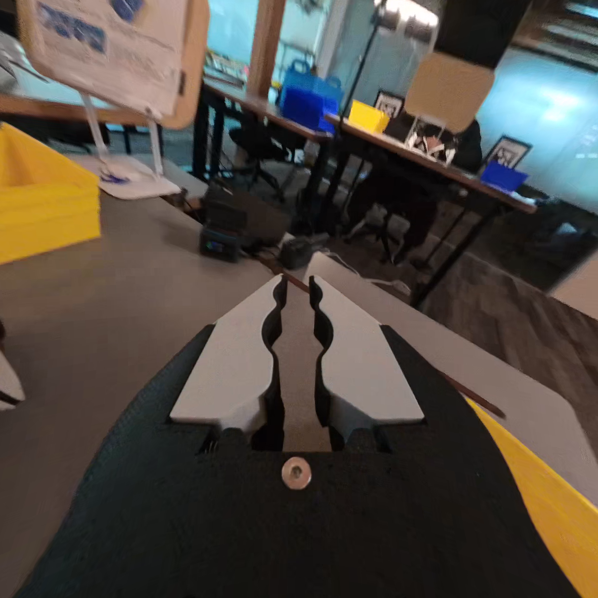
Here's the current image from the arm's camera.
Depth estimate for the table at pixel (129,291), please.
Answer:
37.2 centimetres
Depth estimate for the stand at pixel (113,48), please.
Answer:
47.5 centimetres
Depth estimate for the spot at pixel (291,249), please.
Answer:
52.0 centimetres
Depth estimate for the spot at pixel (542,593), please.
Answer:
3.8 centimetres
